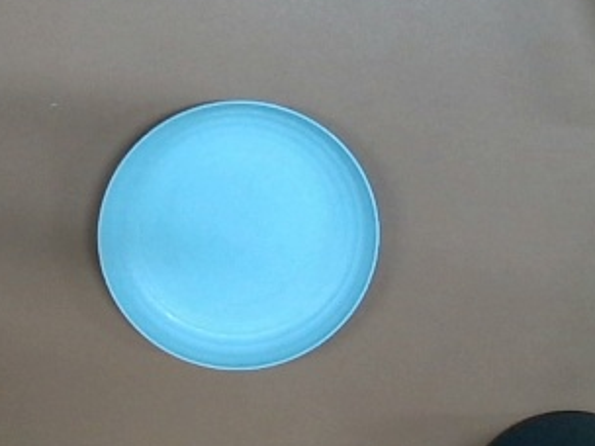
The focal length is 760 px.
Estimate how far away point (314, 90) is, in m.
0.539
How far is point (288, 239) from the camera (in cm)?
55.6
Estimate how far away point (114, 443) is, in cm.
59.8
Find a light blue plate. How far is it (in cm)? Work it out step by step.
Position in the image: (237, 214)
Endpoints: (98, 235), (378, 235)
Span in pixels = 378 − 98 = 280 px
Real span ≈ 20.1 cm
Distance from the camera = focal length × real span / span in pixels = 760 × 20.1 / 280 = 54.6 cm
